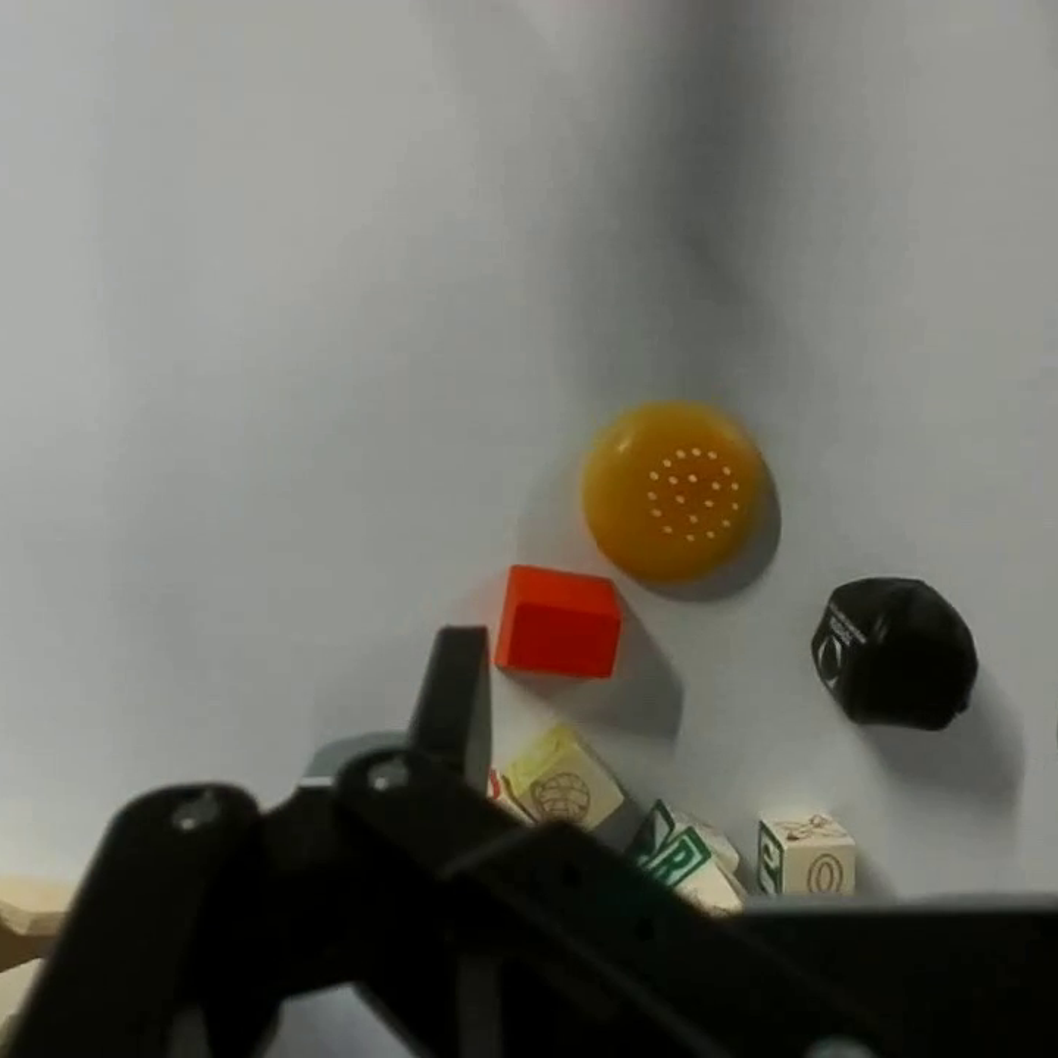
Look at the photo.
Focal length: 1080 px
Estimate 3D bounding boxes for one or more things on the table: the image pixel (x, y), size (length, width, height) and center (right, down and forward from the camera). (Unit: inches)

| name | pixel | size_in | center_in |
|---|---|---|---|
| black polyhedral object | [889, 651] | [2.0, 2.0, 1.8] | [5.2, 1.7, 15.9] |
| orange round object | [672, 491] | [2.7, 2.5, 0.7] | [2.1, -0.6, 15.8] |

